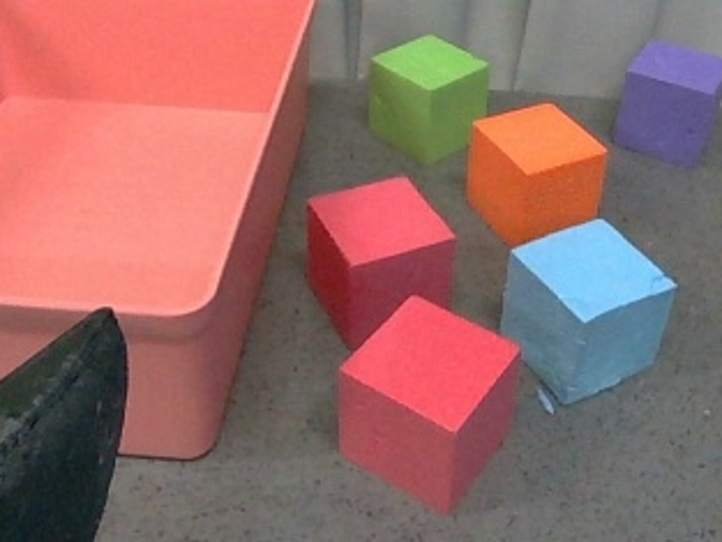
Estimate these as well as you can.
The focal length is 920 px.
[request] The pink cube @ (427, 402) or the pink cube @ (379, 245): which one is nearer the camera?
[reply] The pink cube @ (427, 402)
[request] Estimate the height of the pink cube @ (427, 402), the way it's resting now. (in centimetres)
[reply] 5.9 centimeters
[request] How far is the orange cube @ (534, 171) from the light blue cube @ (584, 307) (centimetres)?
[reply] 11.6 centimeters
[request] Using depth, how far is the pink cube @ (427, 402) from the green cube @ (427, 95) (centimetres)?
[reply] 27.0 centimeters
